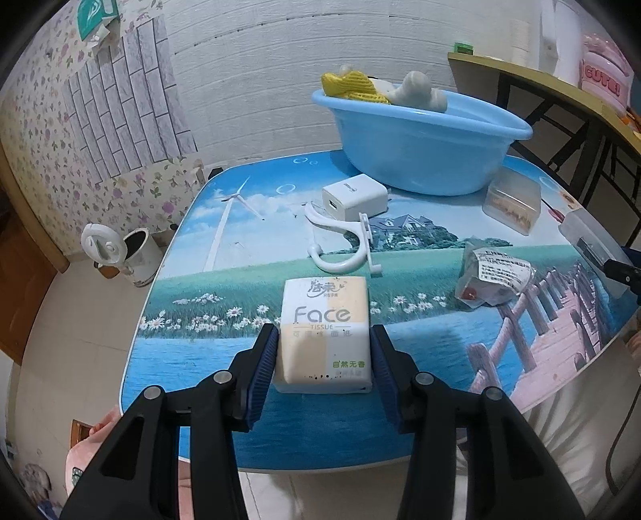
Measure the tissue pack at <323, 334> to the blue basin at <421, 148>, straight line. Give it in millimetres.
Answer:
About 163 mm
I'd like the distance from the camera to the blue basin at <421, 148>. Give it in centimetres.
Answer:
About 17.3 cm
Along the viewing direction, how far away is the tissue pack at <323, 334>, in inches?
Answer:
About 4.5 in
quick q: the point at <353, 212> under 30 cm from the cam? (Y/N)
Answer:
Y
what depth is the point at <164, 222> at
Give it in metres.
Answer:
About 0.992 m
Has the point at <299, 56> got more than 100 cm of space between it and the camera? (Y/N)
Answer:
N
